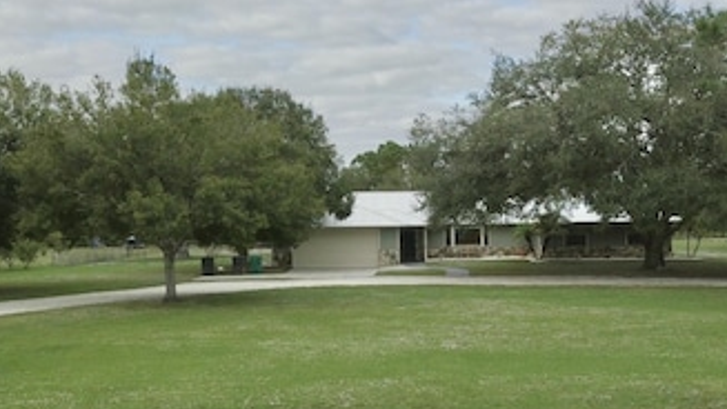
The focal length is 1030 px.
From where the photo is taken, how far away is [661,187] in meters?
37.6

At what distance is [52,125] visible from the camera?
34128 mm

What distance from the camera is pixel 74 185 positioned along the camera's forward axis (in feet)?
108

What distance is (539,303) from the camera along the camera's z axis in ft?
94.7

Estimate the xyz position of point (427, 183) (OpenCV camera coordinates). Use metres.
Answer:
(2.94, -0.96, 46.81)

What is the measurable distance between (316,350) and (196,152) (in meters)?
14.9

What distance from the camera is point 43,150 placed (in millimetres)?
33159

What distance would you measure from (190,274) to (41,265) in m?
23.4

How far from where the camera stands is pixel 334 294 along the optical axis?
34.2 metres

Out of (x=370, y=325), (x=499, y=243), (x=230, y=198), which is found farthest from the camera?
(x=499, y=243)

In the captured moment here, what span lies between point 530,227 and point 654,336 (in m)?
40.5

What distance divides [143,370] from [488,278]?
83.3 feet

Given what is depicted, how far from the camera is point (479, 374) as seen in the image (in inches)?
620

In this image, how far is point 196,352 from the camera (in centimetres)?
1983

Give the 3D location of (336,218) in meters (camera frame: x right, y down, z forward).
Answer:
(-1.50, 0.83, 58.73)

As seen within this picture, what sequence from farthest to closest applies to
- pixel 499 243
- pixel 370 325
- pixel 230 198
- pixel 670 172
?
pixel 499 243 > pixel 670 172 > pixel 230 198 > pixel 370 325

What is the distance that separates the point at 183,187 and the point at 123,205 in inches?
92.5

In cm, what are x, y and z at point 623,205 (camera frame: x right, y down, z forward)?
(989, 4, 3874)

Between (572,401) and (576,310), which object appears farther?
(576,310)

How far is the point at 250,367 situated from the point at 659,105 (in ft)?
88.6

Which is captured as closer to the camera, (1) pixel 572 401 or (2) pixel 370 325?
(1) pixel 572 401

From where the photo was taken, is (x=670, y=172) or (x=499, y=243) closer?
(x=670, y=172)

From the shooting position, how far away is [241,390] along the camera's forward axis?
1499cm
